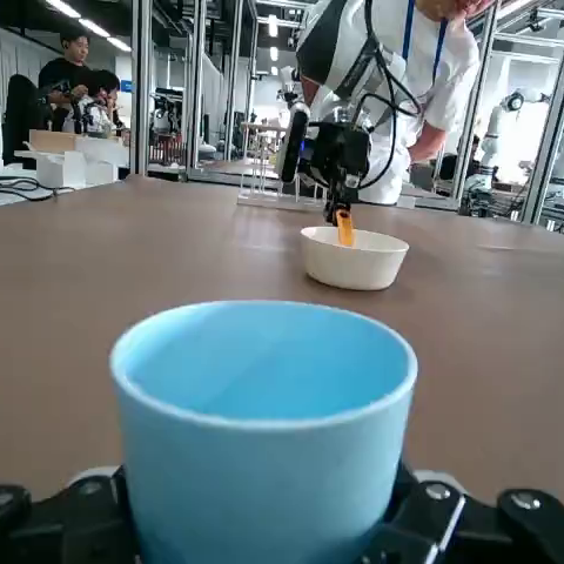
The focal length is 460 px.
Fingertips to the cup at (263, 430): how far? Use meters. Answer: 0.087
